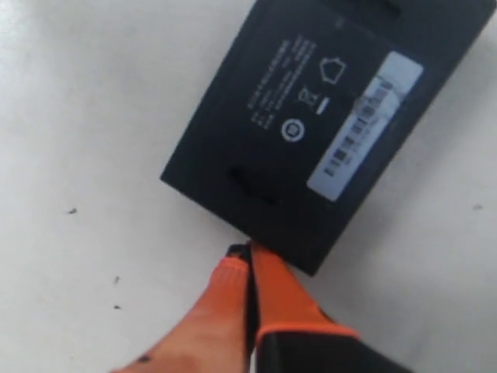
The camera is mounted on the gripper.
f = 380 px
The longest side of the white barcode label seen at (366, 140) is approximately 0.041 meters.
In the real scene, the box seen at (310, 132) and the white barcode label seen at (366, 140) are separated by 0.014 meters, point to point.
